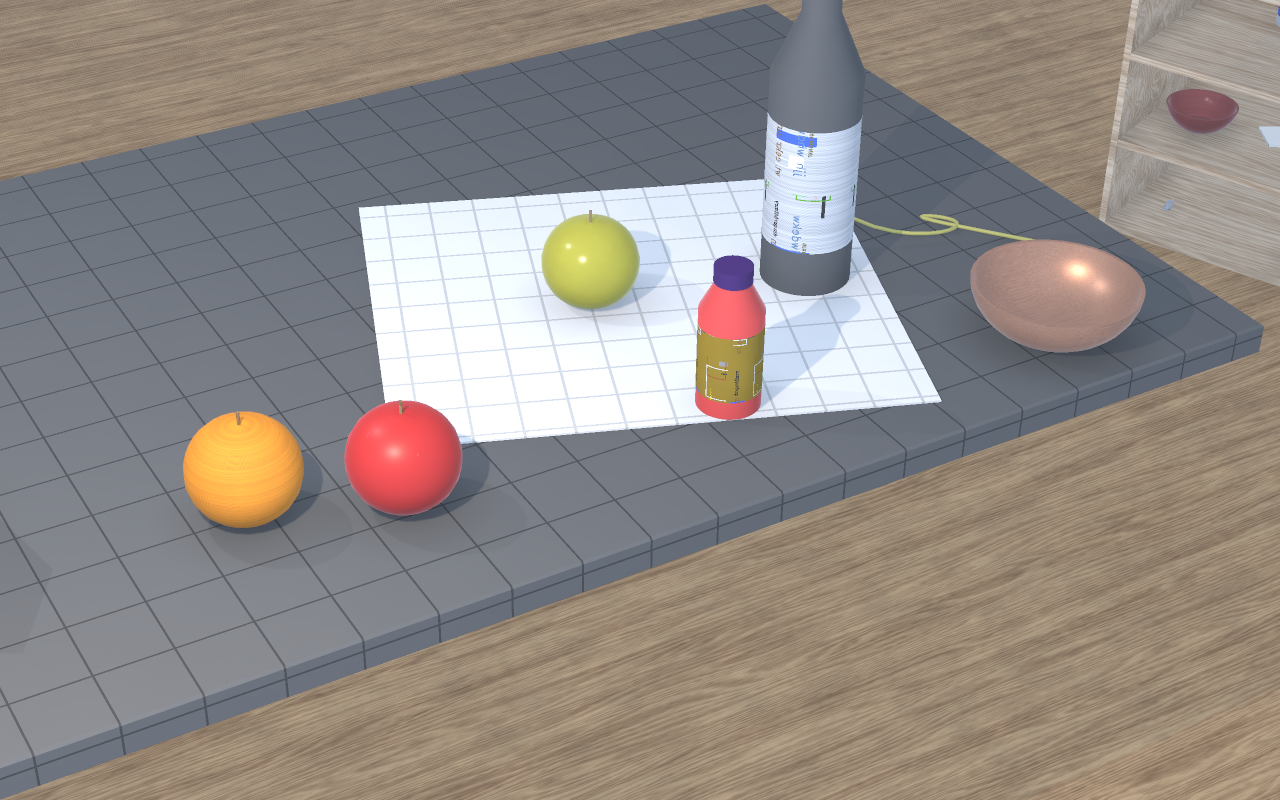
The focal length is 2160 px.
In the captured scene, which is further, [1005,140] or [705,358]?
[1005,140]

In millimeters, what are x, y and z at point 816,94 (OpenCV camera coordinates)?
(138, -239, 1686)

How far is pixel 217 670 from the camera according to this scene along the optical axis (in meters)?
1.39

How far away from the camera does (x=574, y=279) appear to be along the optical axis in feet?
5.65

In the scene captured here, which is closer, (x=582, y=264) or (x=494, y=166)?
(x=582, y=264)

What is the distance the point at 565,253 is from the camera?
172.3 centimetres

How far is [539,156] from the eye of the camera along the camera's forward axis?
199.3 centimetres

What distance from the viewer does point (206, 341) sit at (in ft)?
5.64

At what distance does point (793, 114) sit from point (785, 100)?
0.01 metres

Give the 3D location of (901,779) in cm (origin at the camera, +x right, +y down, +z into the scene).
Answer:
(28.3, 41.1, 233.6)

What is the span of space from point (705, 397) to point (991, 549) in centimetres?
112.9

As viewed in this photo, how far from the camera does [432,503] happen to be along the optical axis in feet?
4.96

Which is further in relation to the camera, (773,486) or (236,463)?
(773,486)

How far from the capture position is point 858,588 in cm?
260.9

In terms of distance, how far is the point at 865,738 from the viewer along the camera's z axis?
238.9cm

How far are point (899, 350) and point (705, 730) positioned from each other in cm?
80.0

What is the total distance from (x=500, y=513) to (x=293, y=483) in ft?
0.49
